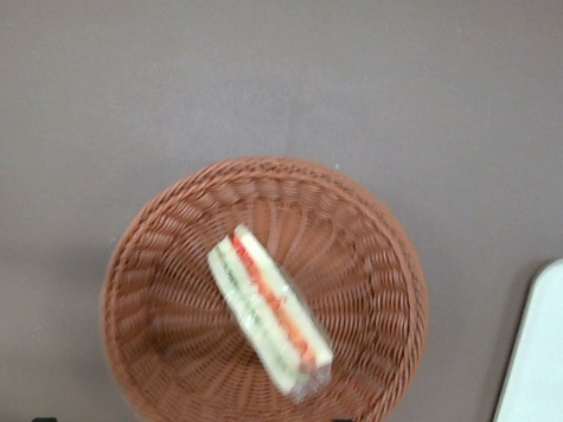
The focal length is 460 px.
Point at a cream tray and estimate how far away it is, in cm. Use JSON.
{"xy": [560, 390], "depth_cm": 47.4}
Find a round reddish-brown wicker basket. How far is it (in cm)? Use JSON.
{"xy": [160, 385], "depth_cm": 45.1}
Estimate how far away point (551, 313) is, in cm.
45.8
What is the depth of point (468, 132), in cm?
42.7
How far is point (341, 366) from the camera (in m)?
0.458
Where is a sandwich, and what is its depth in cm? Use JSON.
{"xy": [272, 314], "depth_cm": 36.5}
